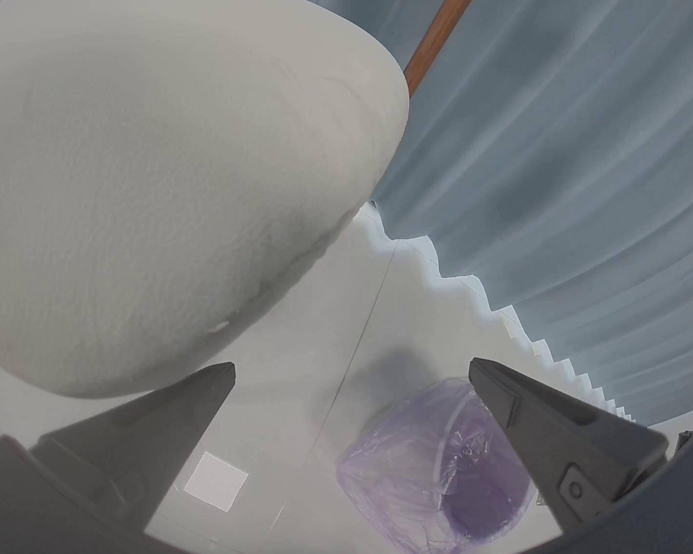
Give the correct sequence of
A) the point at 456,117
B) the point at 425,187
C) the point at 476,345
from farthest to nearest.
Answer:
the point at 476,345 → the point at 425,187 → the point at 456,117

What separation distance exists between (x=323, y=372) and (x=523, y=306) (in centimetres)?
69.2

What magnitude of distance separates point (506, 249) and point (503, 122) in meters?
0.41

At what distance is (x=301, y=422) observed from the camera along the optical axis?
0.43 metres

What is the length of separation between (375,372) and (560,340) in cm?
72.6

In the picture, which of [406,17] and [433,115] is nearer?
[406,17]

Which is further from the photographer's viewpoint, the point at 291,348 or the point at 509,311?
the point at 509,311

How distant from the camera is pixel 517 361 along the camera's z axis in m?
0.73

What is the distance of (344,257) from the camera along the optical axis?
617 mm

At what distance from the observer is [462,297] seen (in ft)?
2.42

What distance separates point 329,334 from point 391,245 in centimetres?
31.8

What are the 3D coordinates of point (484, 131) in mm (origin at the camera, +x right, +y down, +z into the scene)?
(250, -252, 368)

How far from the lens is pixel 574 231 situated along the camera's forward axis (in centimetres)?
48.8

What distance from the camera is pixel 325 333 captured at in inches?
20.38

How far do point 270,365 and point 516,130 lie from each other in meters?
0.62

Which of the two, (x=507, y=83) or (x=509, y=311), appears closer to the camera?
(x=507, y=83)

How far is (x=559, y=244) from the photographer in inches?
20.71

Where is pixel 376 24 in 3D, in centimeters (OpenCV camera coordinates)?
(5.8, -46.5, 32.7)

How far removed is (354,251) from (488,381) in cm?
56.6

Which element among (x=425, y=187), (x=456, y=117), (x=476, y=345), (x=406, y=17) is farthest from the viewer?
(x=476, y=345)

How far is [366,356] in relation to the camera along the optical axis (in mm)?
535

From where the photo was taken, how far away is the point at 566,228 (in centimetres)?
50.3

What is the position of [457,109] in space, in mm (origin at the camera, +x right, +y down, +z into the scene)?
(228, -334, 418)
